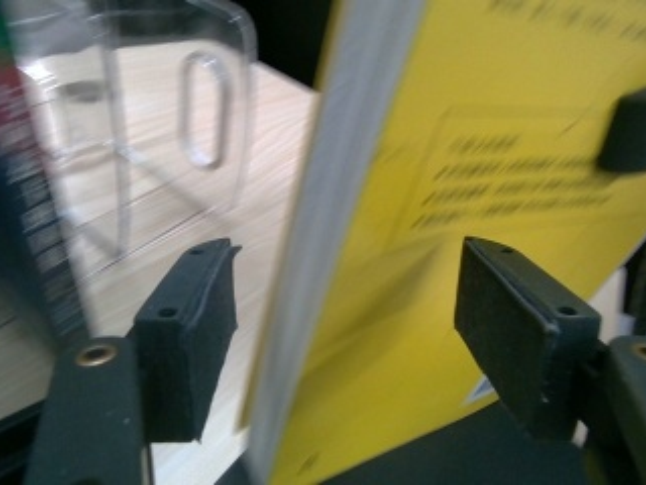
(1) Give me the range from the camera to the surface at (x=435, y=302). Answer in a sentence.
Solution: In camera coordinates, the surface at (x=435, y=302) has a depth of 13.8 centimetres.
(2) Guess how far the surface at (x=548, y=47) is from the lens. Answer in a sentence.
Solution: The estimated depth of the surface at (x=548, y=47) from the camera is 9.6 centimetres.
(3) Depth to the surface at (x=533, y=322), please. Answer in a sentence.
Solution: The picture puts the surface at (x=533, y=322) at a depth of 7.3 centimetres.
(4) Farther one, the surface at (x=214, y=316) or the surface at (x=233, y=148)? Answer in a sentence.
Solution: Between the surface at (x=214, y=316) and the surface at (x=233, y=148), the more distant from the lens is the surface at (x=233, y=148).
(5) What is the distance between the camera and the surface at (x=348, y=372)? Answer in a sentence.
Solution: The range from the camera to the surface at (x=348, y=372) is 13.6 centimetres.
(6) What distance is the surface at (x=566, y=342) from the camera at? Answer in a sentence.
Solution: The camera sees the surface at (x=566, y=342) at a depth of 7.0 centimetres.
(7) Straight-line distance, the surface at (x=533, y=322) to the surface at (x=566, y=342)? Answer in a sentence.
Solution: The actual distance between the surface at (x=533, y=322) and the surface at (x=566, y=342) is close to 0.5 centimetres.
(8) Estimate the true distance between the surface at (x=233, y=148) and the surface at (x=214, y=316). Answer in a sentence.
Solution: The distance from the surface at (x=233, y=148) to the surface at (x=214, y=316) is 21.4 centimetres.
